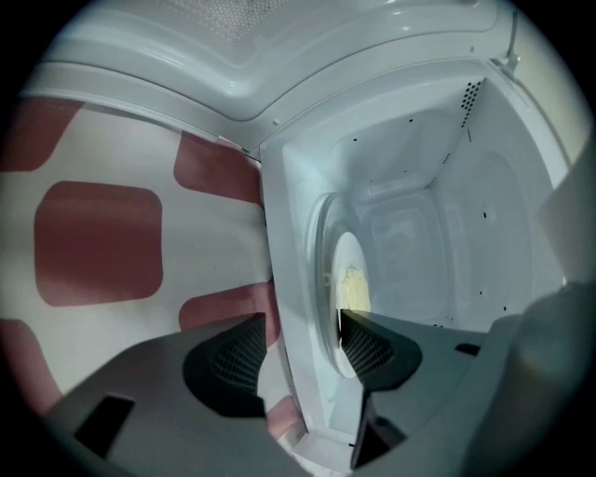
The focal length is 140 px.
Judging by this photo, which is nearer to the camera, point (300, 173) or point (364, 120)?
point (364, 120)

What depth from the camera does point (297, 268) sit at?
0.097m

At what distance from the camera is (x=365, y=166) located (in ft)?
0.586

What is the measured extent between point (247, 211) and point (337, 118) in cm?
10.6

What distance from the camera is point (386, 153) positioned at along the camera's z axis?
15.0cm

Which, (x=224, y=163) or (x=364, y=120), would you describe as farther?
(x=224, y=163)

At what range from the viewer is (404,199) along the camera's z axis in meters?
0.248

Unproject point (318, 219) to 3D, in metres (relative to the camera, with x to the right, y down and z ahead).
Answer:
(0.017, -0.019, 0.122)

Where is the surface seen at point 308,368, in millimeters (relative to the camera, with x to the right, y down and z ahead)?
(8, 103, 90)

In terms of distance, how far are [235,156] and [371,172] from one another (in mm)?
196

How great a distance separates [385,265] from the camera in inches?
10.76

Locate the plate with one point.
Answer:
[345,250]

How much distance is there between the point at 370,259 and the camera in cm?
29.2

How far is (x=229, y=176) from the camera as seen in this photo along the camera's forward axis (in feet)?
0.363

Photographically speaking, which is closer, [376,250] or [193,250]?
[193,250]

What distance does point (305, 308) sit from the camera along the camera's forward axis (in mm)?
93

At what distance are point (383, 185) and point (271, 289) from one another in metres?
0.263

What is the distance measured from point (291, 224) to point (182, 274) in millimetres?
79
